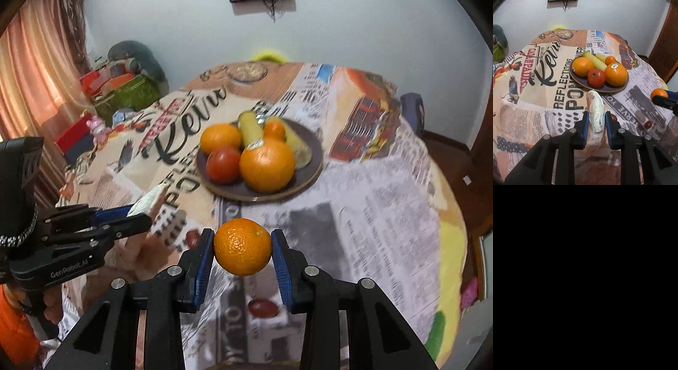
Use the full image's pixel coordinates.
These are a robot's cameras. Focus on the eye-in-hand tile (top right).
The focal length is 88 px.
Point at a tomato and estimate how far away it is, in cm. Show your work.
Position in the image: (596, 77)
Endpoints: (595, 67), (597, 88)
Size in the image = √((597 - 595)² + (88 - 67)²) = 21 px
True size ≈ 5.0 cm
Distance from the camera = focal length · true size / size in the image = 88 · 5.0 / 21 = 21.0 cm
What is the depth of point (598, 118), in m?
0.108
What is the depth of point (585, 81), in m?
0.227
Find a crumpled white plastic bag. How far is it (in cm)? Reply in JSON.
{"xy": [596, 105], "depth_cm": 11.7}
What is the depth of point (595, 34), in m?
0.498
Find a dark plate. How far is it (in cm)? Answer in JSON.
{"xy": [611, 90], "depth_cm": 22.3}
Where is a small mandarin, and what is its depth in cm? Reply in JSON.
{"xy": [610, 60], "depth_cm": 24.7}
